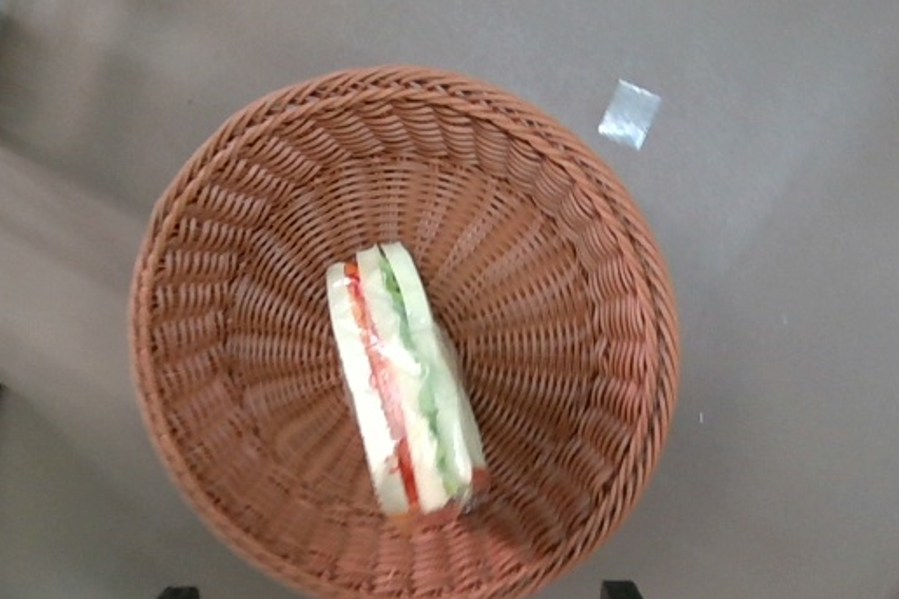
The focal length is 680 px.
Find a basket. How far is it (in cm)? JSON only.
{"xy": [233, 247], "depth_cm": 39.3}
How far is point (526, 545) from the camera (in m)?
0.376
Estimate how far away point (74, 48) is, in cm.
40.0
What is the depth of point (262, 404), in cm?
41.6
